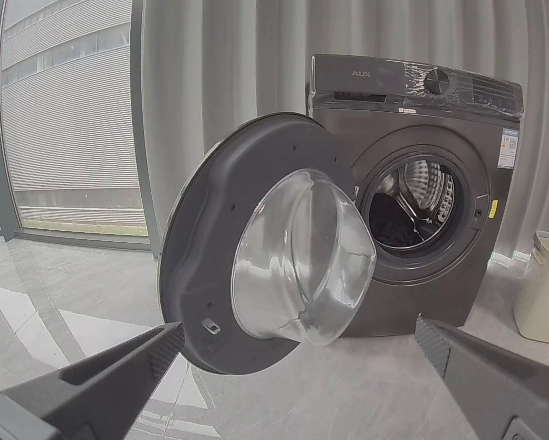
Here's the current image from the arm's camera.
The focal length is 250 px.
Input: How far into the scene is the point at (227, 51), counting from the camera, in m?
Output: Its depth is about 0.819 m.
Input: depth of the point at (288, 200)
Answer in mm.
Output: 328 mm.
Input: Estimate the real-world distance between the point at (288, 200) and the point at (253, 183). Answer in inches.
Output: Looks like 2.3 in.
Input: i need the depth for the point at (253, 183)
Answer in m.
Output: The camera is 0.296 m from the point at (253, 183).
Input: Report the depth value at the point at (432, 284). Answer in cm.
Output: Close to 66.0 cm.
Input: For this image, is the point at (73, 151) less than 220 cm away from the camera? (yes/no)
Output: Yes.
